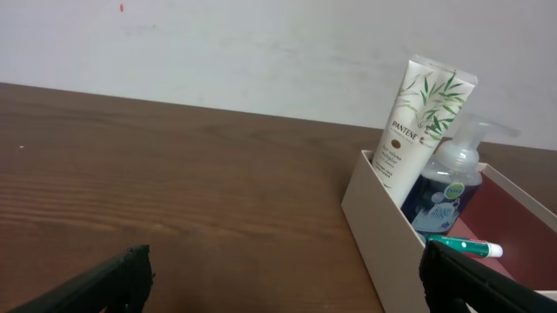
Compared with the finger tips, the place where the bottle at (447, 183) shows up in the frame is higher.
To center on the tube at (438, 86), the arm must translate right.
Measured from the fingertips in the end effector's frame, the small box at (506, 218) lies 0.28 metres to the right, 0.15 metres down and 0.21 metres forward.
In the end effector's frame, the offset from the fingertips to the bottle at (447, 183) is 0.19 metres to the right, 0.09 metres down and 0.20 metres forward.
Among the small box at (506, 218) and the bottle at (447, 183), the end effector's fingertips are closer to the bottle.
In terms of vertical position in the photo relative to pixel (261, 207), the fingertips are further down.
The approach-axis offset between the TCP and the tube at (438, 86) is 0.19 metres.
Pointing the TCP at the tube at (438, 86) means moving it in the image up.
